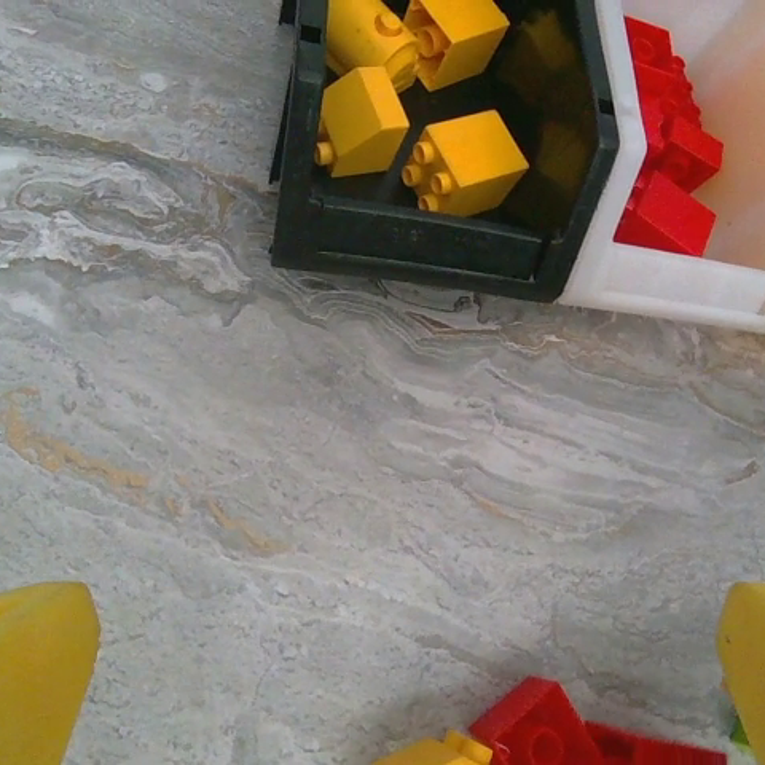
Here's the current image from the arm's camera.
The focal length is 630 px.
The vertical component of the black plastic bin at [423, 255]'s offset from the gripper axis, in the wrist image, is 13 millimeters up.
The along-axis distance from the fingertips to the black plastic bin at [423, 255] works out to 166 millimeters.
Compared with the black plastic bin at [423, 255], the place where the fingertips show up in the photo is lower.
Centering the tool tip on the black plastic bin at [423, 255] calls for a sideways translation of 6 millimeters to the right.
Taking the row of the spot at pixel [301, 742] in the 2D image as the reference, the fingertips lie above it.
